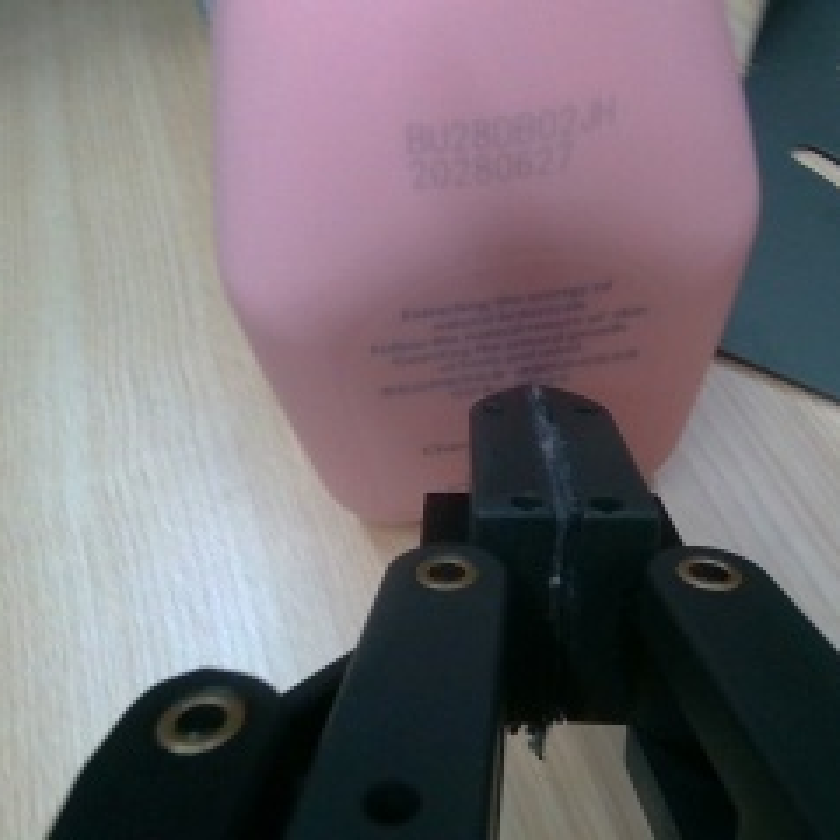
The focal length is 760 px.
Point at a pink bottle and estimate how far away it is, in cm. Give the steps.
Pixel: (488, 166)
Edge pixels: (222, 260), (743, 260)
Apparent size = 743 - 222 = 521 px
Actual size ≈ 5.9 cm
Depth = focal length * actual size / apparent size = 760 * 5.9 / 521 = 8.6 cm
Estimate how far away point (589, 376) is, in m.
0.097
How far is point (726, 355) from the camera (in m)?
0.163
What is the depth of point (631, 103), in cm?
7.7
